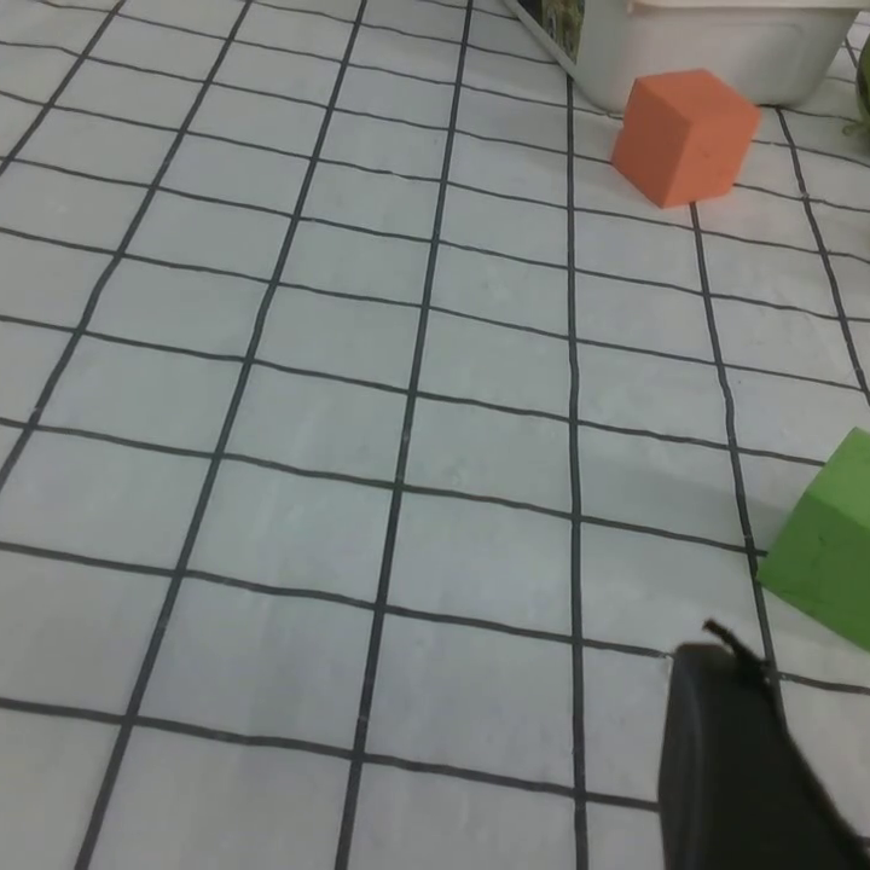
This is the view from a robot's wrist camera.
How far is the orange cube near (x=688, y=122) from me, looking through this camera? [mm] ~378 mm.
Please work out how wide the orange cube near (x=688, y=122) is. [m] ~0.047 m.
